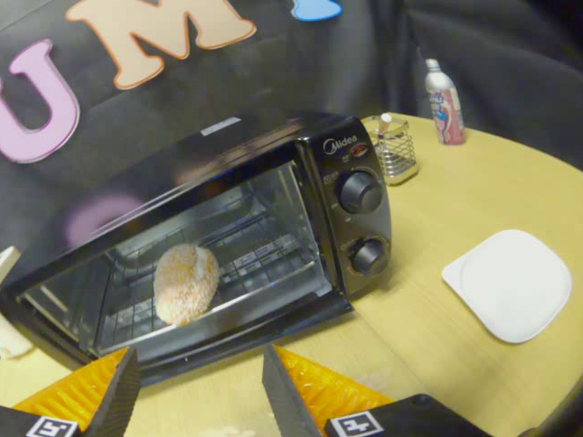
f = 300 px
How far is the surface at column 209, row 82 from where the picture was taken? approximately 600 mm
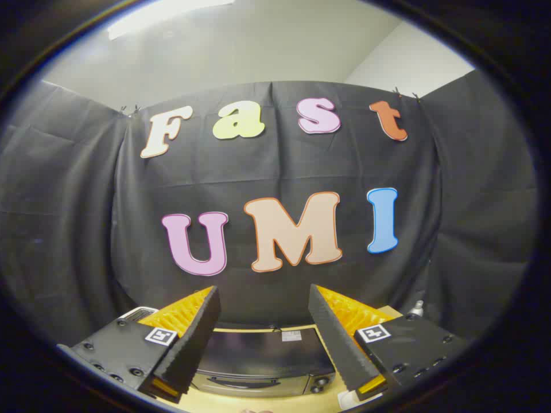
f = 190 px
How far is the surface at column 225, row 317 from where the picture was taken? approximately 659 mm
